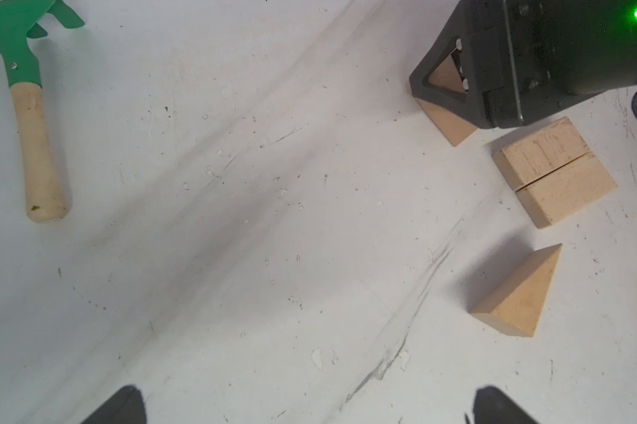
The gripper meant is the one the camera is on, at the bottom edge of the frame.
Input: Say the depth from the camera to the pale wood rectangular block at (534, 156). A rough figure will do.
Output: About 25 centimeters
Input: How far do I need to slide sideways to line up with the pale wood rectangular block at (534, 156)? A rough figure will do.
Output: 16 centimeters right
